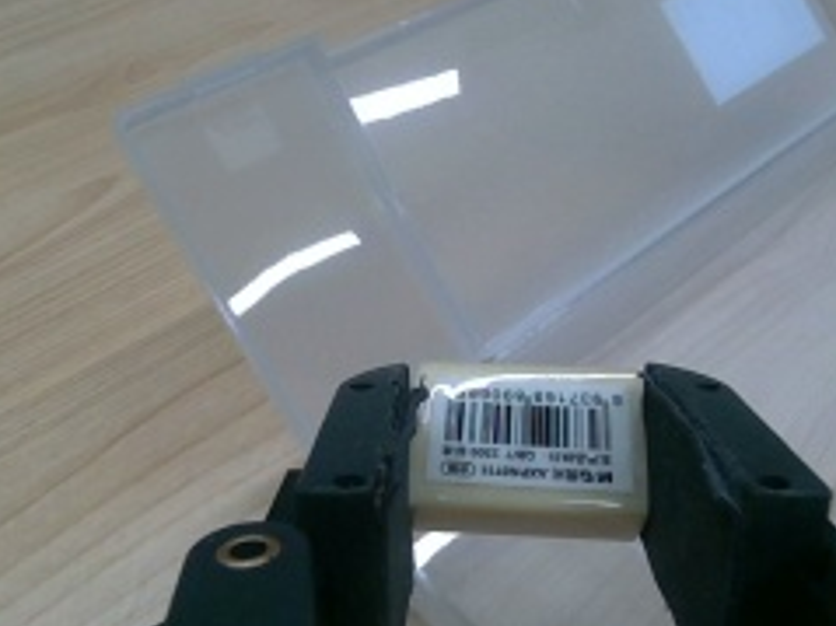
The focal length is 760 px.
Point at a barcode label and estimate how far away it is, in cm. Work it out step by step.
Location: (526, 428)
Edge pixels: (427, 428), (630, 435)
Size in pixels = √((630 - 427)² + (435 - 428)²) = 203 px
Actual size ≈ 2.6 cm
Distance from the camera = focal length · actual size / size in pixels = 760 · 2.6 / 203 = 9.7 cm
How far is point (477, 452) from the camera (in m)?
0.095
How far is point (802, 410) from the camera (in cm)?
17.5
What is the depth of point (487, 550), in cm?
15.4
